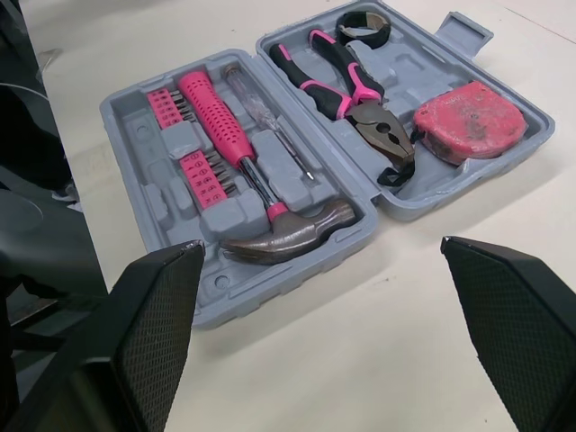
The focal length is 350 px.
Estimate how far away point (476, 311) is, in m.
0.09
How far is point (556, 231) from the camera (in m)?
0.20
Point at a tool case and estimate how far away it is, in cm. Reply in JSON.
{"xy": [420, 65], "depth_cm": 27.3}
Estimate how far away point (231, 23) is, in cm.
35.0
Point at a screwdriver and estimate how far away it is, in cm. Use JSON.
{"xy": [253, 103], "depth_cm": 26.0}
